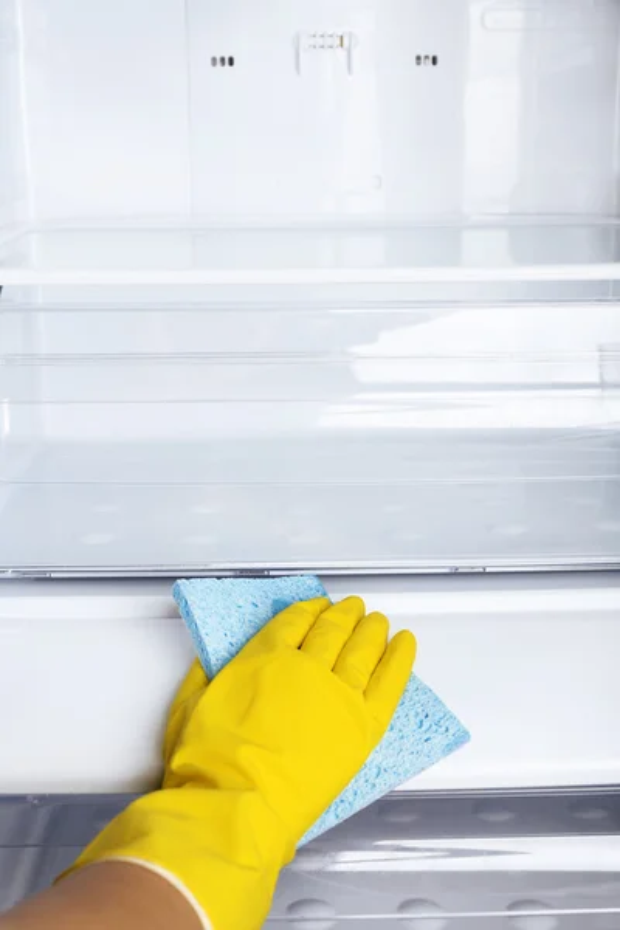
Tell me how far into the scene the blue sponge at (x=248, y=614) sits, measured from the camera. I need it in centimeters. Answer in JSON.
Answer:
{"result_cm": 111.9}
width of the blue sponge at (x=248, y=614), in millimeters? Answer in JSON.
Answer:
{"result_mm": 151}
